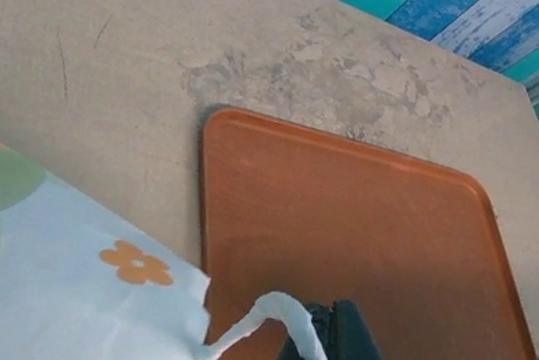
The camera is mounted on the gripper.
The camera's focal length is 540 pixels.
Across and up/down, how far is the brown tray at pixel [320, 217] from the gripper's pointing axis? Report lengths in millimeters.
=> 6 millimetres to the left, then 198 millimetres down
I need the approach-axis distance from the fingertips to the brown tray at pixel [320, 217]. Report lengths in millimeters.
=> 319 millimetres
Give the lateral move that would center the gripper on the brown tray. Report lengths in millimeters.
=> 6 millimetres to the left
